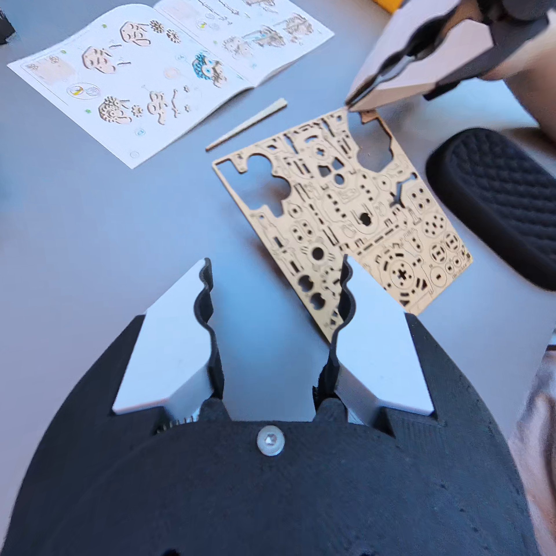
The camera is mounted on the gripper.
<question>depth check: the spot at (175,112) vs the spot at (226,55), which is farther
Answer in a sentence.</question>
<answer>Between the spot at (175,112) and the spot at (226,55), the object deeper in the scene is the spot at (226,55).</answer>
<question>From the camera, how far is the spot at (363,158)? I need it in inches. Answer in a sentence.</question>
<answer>The distance between the lens and the spot at (363,158) is 9.3 inches.</answer>
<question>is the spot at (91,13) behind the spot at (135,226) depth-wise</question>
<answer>Yes</answer>
